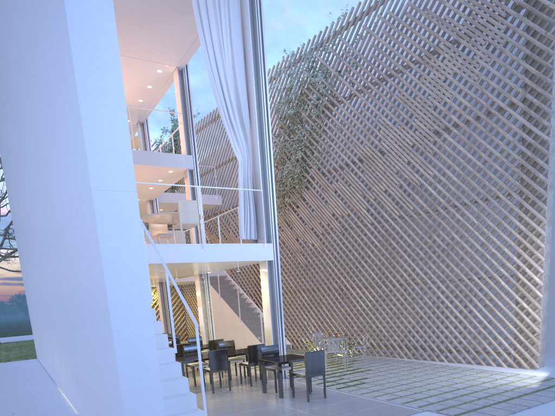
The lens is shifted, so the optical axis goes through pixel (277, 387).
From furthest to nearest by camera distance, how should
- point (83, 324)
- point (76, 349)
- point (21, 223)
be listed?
point (21, 223), point (76, 349), point (83, 324)

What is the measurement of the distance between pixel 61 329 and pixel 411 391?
3068mm

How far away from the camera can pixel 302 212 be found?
21.3ft

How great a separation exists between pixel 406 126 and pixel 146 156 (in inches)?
122

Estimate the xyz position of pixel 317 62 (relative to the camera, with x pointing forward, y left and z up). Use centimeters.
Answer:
(586, -52, 428)

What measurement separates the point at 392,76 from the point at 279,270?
277 centimetres

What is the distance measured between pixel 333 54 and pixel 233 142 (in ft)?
8.47

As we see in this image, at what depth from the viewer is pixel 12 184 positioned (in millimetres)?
6292

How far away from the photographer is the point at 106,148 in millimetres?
1903

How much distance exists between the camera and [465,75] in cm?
436

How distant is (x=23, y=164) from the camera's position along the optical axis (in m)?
4.42

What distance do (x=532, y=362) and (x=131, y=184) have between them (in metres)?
3.98

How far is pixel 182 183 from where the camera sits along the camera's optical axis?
9.68 m

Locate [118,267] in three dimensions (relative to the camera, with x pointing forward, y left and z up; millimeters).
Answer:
(1997, 710, 535)

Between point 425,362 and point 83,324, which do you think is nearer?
point 83,324

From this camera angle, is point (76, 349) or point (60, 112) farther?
point (76, 349)

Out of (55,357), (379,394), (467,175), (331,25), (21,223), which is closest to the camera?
(379,394)

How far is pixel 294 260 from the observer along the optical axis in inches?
269

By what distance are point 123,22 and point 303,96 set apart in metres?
2.45

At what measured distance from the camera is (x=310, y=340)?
6.96 metres

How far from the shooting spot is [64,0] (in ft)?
5.75

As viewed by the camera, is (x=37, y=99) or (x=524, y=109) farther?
(x=524, y=109)

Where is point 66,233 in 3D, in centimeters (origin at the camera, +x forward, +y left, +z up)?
(270, 127, 93)
